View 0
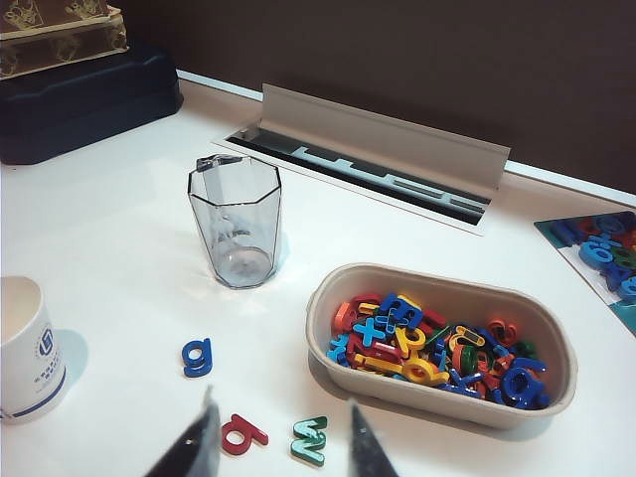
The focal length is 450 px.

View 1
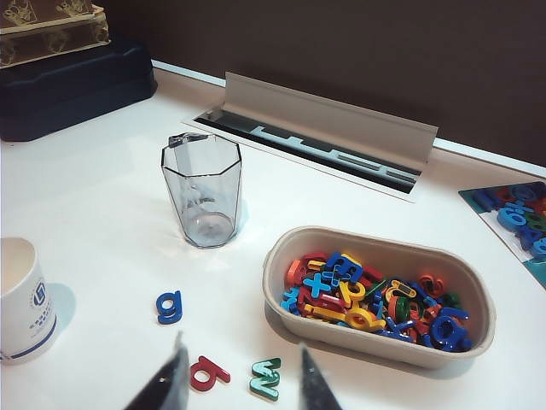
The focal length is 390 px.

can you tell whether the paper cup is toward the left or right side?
left
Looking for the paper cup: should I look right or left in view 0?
left
